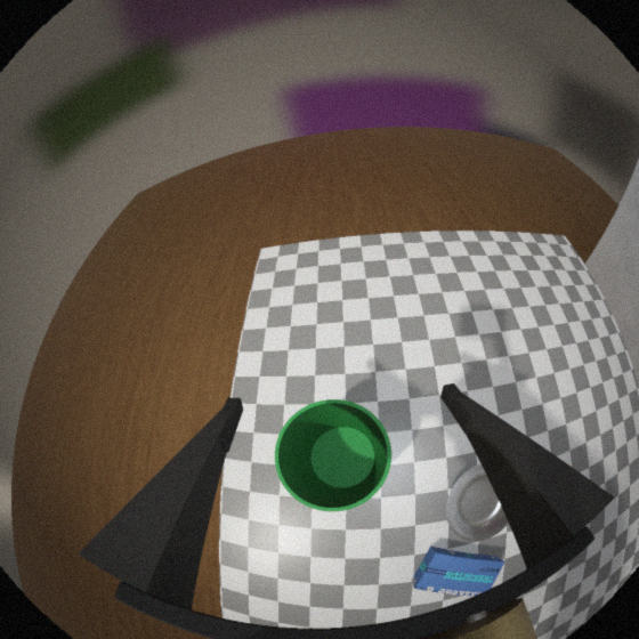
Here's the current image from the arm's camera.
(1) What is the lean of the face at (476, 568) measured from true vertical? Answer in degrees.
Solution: about 90 deg
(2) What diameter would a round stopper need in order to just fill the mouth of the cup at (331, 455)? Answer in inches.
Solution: about 3 inches
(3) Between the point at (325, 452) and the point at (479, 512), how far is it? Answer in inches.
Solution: about 7 inches
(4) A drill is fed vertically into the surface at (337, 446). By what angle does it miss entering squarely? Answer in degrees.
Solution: about 0 deg
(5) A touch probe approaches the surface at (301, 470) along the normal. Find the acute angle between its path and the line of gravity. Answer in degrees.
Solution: about 85 deg
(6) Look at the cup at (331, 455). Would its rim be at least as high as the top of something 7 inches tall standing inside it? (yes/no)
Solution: no
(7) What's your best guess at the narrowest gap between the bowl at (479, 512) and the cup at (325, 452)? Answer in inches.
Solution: about 3 inches
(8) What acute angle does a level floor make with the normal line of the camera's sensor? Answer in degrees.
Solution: about 56 deg
